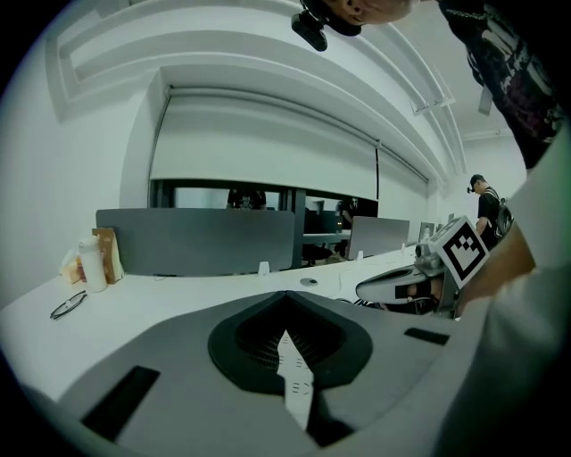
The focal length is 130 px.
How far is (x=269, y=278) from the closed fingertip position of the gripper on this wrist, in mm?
408

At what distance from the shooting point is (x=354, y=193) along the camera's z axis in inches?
40.15

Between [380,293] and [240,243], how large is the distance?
429mm

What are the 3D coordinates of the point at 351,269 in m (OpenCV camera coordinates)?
(0.325, 0.199, 0.596)

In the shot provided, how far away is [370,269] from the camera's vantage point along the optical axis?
592 millimetres

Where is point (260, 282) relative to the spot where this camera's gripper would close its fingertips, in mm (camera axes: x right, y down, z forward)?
(-92, 141, 345)

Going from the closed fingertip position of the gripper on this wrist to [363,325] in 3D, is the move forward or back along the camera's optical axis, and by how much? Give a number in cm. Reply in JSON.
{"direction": "back", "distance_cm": 5.6}

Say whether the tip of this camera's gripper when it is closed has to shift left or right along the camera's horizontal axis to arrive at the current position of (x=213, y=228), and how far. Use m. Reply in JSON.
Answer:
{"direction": "left", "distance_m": 0.249}

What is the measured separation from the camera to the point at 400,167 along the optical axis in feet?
4.166

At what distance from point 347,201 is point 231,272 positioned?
1021mm

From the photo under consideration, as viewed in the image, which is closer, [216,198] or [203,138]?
[203,138]

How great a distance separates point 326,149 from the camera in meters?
0.885

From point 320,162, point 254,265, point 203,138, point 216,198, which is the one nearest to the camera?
point 254,265

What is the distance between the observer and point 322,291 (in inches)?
16.56

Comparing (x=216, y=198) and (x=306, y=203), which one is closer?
(x=216, y=198)

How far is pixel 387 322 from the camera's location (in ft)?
0.165

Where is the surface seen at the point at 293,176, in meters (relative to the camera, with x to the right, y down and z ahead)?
(0.059, -0.329, 0.822)

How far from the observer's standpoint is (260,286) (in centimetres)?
42.5

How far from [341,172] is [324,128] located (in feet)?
1.187

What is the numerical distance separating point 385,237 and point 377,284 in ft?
2.782

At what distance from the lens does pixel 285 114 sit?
0.753m

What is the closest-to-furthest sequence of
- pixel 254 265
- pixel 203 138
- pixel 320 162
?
pixel 254 265 → pixel 203 138 → pixel 320 162

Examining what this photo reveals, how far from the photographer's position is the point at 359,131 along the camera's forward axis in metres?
0.953

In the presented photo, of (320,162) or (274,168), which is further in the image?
(320,162)

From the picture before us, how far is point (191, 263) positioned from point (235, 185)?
0.533m

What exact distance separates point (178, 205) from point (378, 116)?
1684mm

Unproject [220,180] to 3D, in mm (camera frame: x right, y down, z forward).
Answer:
(-361, -268, 697)
